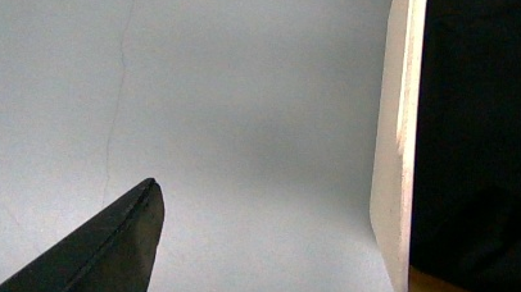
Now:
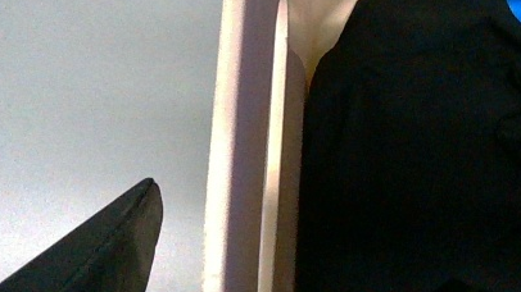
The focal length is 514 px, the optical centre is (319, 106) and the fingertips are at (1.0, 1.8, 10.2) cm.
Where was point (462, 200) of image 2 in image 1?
[504, 130]
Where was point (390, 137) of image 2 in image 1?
[454, 78]
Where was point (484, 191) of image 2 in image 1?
[520, 125]
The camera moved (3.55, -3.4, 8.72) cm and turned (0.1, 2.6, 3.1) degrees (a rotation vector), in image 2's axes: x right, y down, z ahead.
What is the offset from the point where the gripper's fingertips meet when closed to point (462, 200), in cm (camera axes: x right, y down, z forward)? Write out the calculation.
Match in image 1: (504, 130)
Lens distortion: small
With the camera's turn undone = (504, 130) rotated by (-0.1, -2.6, -3.1) degrees = (479, 121)
Parallax in y = 121 - 200 = -79 px
Pixels from centre = 121 - 106 = 15 px
Depth = (focal length * move down - pixels from centre * move ahead) / parallax = (514 * (-3.4) - 15 * 8.72) / (-79) = (-1747.6 - 130.8) / (-79) = -1878.4 / (-79) = 23.8 cm
Right of the camera = (x - centre x) * depth / focal length = (462 - 319) * 23.8 / 514 = 6.6 cm
Down from the camera = (y - centre y) * depth / focal length = (200 - 106) * 23.8 / 514 = 4.4 cm
Offset = (right, down, depth) - fingertips = (6.6, 4.4, 23.8) - (1.0, 1.8, 10.2) = (5.6, 2.6, 13.6) cm
Would the fingertips close on that exact spot? no
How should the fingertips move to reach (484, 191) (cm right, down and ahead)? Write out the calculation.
Match in image 1: (520, 125)
Lens distortion: small
With the camera's turn undone = (520, 125) rotated by (-0.1, -2.6, -3.1) degrees = (494, 115)
Parallax in y = 115 - 191 = -76 px
Pixels from centre = 115 - 106 = 9 px
Depth = (focal length * move down - pixels from centre * move ahead) / parallax = (514 * (-3.4) - 9 * 8.72) / (-76) = (-1747.6 - 78.48) / (-76) = -1826.08 / (-76) = 24.0 cm
Right of the camera = (x - centre x) * depth / focal length = (484 - 319) * 24.0 / 514 = 7.7 cm
Down from the camera = (y - centre y) * depth / focal length = (191 - 106) * 24.0 / 514 = 4.0 cm
Offset = (right, down, depth) - fingertips = (7.7, 4.0, 24.0) - (1.0, 1.8, 10.2) = (6.7, 2.2, 13.8) cm
Would the fingertips close on that exact spot? no
